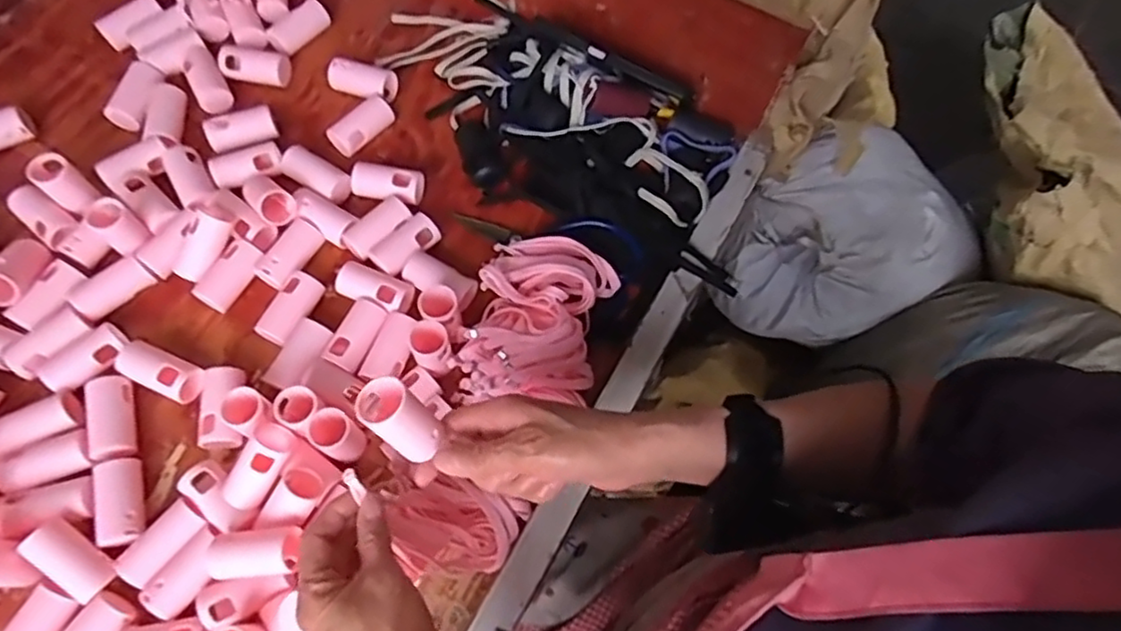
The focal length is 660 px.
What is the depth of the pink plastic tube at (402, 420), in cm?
40.6
